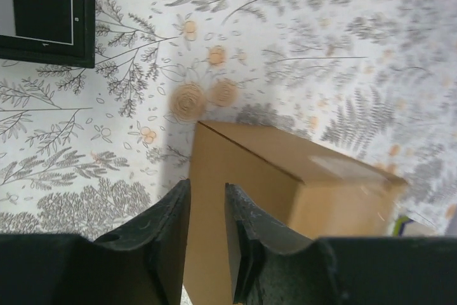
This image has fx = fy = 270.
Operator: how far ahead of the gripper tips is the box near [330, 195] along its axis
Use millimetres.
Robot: Approximately 8 mm.
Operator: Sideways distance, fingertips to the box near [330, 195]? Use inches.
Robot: 3.0 in to the right or so.
